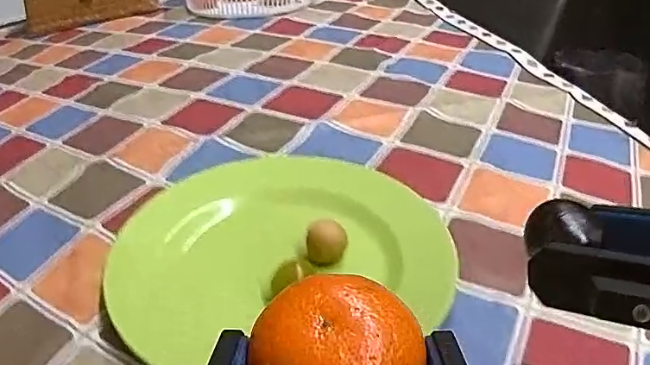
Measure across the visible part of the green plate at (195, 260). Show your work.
Physical span ≈ 22.3 cm
Edge pixels: (102, 296), (443, 223)
Span in pixels = √((443 - 102)² + (296 - 223)²) = 349 px
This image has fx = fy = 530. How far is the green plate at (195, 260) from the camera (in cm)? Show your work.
Depth = focal length · physical span / span in pixels = 530 · 22.3 / 349 = 33.9 cm
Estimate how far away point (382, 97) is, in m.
0.56
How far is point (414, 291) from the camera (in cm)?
30.7
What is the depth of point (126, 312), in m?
0.28
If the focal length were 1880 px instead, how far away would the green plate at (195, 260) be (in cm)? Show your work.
Depth = focal length · physical span / span in pixels = 1880 · 22.3 / 349 = 120.1 cm
